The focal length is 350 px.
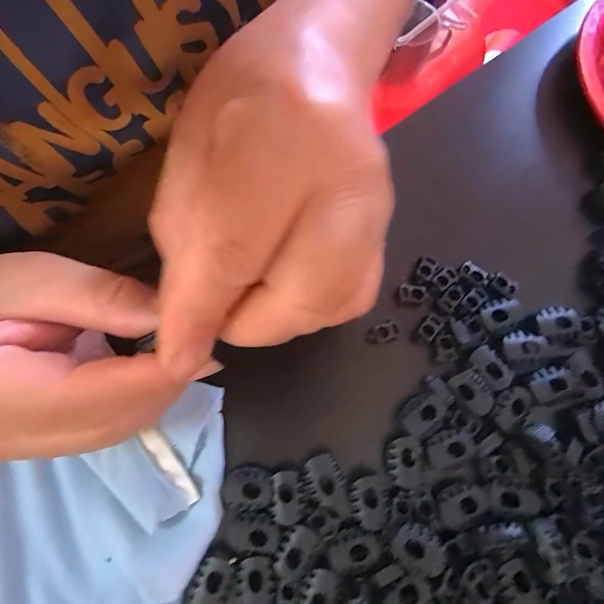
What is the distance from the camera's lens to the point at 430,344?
17.3 centimetres

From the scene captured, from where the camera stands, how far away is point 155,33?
150 mm

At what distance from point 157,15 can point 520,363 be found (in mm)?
224

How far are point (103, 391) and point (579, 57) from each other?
303 mm

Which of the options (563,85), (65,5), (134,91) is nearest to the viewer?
(65,5)

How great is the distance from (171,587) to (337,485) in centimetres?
8.0

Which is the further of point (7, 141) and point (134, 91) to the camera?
point (134, 91)

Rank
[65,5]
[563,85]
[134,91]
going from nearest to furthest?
1. [65,5]
2. [134,91]
3. [563,85]

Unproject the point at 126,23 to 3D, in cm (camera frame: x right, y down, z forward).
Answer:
(-7.3, -11.6, 14.5)

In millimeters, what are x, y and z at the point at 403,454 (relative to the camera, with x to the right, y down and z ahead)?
(46, 70, 158)

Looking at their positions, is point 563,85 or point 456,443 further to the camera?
point 563,85

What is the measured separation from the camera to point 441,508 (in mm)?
154

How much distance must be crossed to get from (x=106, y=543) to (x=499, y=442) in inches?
7.18

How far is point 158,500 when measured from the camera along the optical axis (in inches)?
5.95

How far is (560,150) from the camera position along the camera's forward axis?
216 mm

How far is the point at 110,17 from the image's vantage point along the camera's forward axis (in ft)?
0.47

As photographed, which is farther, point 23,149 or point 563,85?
point 563,85

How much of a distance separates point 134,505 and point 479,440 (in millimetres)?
157

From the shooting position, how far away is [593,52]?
209 millimetres

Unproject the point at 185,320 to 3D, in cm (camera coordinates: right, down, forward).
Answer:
(-3.2, 0.5, 9.6)

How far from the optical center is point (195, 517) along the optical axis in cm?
15.4

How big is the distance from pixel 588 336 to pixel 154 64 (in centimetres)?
24.4

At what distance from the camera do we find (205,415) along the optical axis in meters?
0.17
